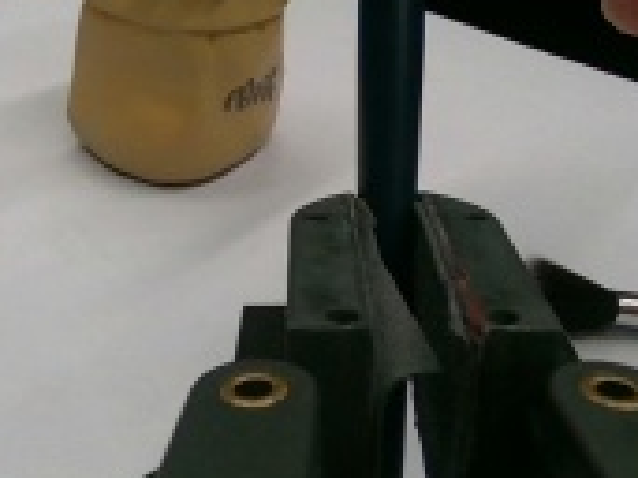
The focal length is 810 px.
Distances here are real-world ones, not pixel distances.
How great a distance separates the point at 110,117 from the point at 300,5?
238 millimetres

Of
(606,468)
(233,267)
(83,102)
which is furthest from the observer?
(83,102)

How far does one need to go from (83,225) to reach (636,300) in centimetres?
18.4

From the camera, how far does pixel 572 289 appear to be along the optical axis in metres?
0.254

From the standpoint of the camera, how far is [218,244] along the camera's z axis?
0.277 metres

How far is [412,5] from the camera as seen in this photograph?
0.098 m

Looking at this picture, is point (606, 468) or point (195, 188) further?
point (195, 188)

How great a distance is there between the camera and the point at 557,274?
256mm

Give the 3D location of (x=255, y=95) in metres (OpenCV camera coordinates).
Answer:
(-0.024, -0.053, 0.301)

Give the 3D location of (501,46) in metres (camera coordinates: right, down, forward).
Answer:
(0.109, -0.115, 0.483)

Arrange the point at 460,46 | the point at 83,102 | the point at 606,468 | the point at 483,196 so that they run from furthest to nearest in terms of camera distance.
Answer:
the point at 460,46 → the point at 483,196 → the point at 83,102 → the point at 606,468

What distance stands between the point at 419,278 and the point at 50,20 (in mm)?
377

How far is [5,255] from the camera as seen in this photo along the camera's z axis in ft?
0.839

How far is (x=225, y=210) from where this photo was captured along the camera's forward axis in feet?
0.968

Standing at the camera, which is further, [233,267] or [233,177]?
[233,177]

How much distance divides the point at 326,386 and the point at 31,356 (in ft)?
0.547

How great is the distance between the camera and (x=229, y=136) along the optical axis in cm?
29.9

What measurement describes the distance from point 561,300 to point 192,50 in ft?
0.477

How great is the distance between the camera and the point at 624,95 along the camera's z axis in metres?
0.445

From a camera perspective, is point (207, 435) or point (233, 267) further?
point (233, 267)

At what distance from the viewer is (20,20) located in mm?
419

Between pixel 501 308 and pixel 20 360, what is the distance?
0.174 metres

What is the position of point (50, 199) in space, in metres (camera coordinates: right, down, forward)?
(-0.095, -0.014, 0.285)
